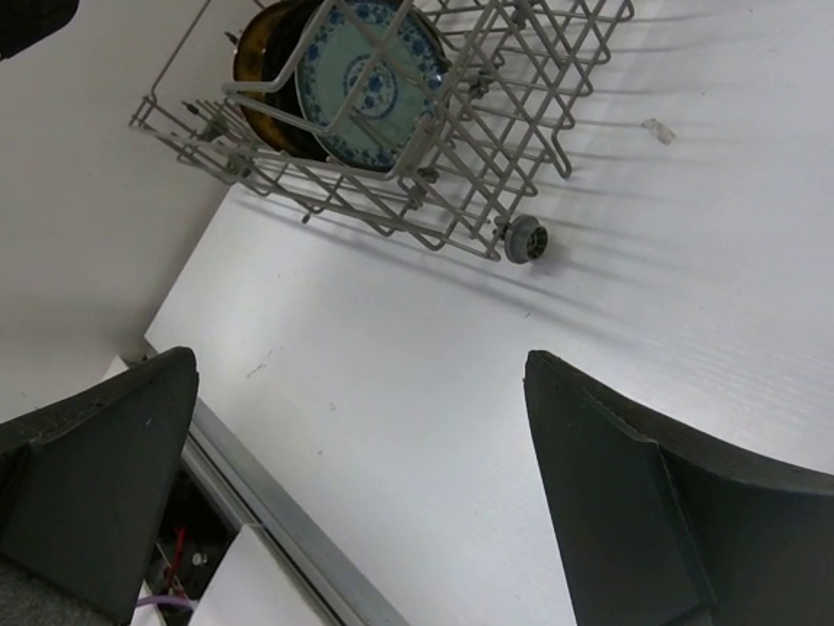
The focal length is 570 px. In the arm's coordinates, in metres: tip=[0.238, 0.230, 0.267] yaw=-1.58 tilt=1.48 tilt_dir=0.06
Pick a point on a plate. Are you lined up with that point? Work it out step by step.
Plate: at (391, 102)
Going straight down, the gripper lands at: (656, 520)
Error right in the picture: about -0.110 m
Error up in the picture: about 0.342 m
Picture right, in the arm's axes = (cos(yaw), sin(yaw)) = (cos(-1.58), sin(-1.58)) = (-0.009, -1.000)
Picture up, in the arm's axes = (-sin(yaw), cos(yaw)) = (1.000, -0.009)
Move = error right * picture right + error up * picture up = -0.110 * (-0.009, -1.000) + 0.342 * (1.000, -0.009) = (0.343, 0.107) m
Target = tip + move = (0.238, 0.230) + (0.343, 0.107) = (0.581, 0.337) m
Length of the move = sqrt(0.343^2 + 0.107^2) = 0.359 m
Lined up (within 0.02 m)? 0.359 >= 0.02, so no
